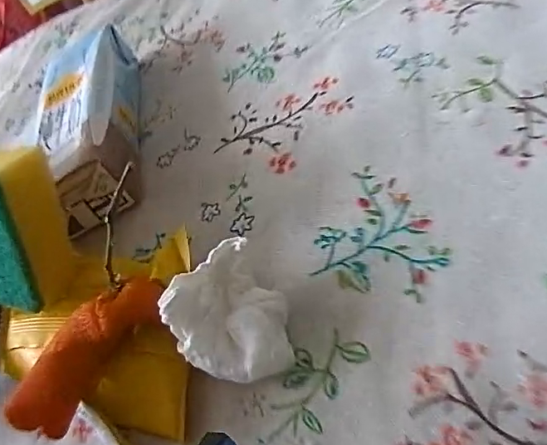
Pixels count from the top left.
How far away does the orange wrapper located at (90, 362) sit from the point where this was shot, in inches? Approx. 6.2 inches.
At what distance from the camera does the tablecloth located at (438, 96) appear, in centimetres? Approx. 19.5 centimetres.
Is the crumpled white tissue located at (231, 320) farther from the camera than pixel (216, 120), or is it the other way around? Pixel (216, 120).
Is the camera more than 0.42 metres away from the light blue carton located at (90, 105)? No.
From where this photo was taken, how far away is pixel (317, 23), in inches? Approx. 9.9 inches.
